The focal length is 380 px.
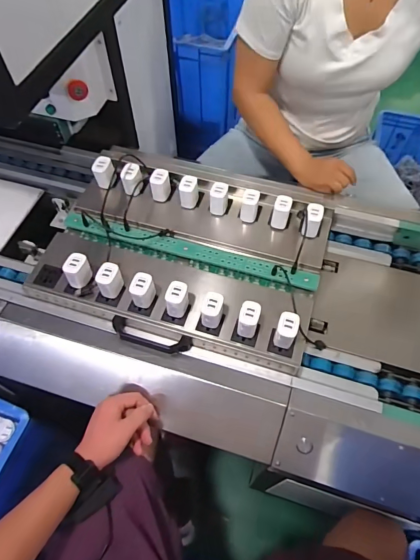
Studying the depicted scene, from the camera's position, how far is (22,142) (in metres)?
0.843

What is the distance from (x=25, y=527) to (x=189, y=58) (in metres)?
1.178

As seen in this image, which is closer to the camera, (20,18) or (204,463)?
(20,18)

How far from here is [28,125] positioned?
2.602 feet

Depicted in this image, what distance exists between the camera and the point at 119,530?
21.11 inches

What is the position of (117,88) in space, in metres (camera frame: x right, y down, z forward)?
(-0.203, -0.422, 0.862)

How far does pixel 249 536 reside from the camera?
958mm

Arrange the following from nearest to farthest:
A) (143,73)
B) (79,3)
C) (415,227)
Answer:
(79,3)
(415,227)
(143,73)

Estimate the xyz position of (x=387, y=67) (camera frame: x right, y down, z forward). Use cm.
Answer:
(34.6, -41.3, 75.7)

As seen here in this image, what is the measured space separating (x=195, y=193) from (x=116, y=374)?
37.2cm

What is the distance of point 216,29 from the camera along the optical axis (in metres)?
1.550

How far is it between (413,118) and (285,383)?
4.488ft

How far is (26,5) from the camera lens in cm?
55.6

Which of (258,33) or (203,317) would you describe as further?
(258,33)

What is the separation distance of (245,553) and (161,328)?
720 millimetres

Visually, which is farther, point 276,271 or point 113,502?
point 276,271

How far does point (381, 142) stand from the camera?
1523 millimetres

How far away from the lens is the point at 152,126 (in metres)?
1.068

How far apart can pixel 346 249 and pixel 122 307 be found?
0.445 m

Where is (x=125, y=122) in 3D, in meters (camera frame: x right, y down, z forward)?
(-0.202, -0.376, 0.936)

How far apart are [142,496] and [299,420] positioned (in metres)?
0.387

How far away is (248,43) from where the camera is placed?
2.437ft

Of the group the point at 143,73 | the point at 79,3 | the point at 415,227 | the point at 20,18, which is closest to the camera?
the point at 20,18
